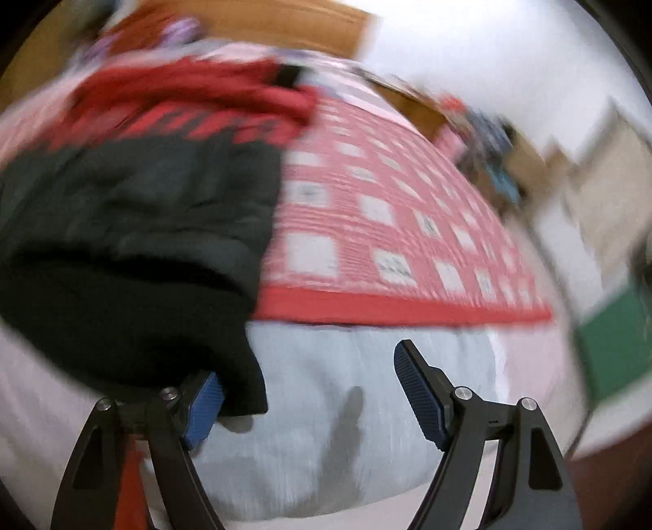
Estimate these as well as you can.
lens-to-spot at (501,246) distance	39.5 centimeters
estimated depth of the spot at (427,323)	19.7 centimeters
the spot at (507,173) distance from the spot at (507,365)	285.4 centimeters
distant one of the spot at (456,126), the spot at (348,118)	the spot at (456,126)
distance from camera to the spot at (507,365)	21.0 centimeters
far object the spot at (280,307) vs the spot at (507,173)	the spot at (507,173)
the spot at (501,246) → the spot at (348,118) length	42.8 centimeters
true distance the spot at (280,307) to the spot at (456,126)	259.2 centimeters
